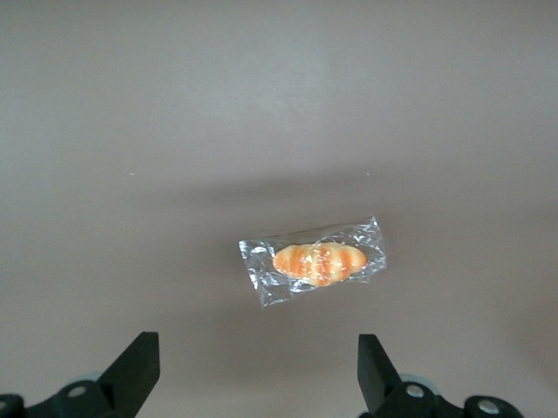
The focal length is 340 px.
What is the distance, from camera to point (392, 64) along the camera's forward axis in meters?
0.441

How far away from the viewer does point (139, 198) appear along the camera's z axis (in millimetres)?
478

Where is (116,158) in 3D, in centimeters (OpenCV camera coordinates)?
(-22.8, -7.6, 46.5)

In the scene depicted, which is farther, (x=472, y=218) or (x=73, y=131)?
(x=472, y=218)

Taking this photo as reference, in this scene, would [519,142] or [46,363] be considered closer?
[519,142]

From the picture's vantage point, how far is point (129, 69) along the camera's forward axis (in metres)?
0.438

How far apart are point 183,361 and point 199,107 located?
0.393 meters

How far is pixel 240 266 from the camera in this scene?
0.503m

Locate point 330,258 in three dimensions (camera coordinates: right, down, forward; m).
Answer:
(0.068, 0.062, 0.469)

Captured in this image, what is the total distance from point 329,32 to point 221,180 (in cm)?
24.0

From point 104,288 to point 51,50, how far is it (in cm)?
33.3

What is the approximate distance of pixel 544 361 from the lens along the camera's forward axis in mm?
552

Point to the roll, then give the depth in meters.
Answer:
(316,261), 0.469 meters

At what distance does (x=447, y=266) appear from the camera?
0.510 m

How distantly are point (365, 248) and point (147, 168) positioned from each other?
1.078 ft

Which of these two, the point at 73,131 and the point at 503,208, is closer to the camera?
the point at 73,131

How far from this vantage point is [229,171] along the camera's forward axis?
47.2cm

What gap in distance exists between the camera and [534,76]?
0.447 meters
